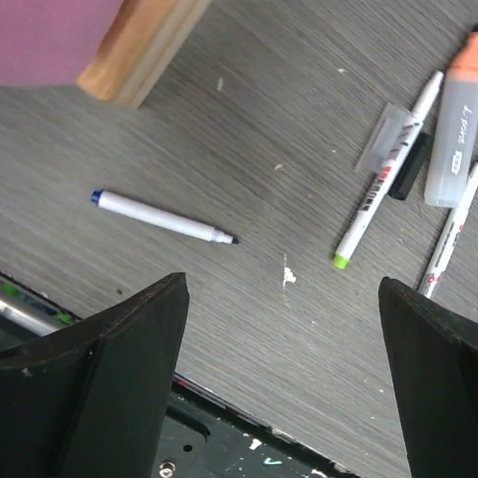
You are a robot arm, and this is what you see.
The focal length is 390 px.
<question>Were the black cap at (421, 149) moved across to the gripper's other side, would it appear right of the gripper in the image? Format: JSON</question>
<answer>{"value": "no"}</answer>
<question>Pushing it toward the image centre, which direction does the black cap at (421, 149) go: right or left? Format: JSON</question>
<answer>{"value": "left"}</answer>
